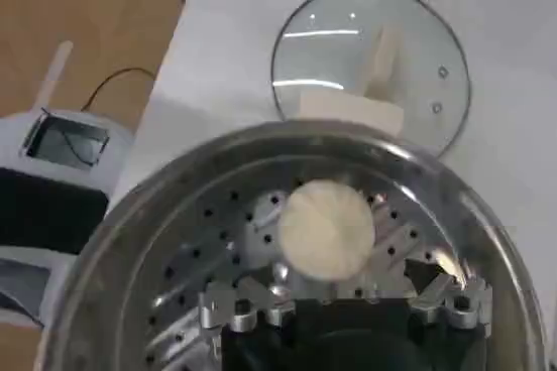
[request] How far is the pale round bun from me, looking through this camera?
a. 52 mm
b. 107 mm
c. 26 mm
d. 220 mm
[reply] d.
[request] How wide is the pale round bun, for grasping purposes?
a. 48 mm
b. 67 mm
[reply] b.
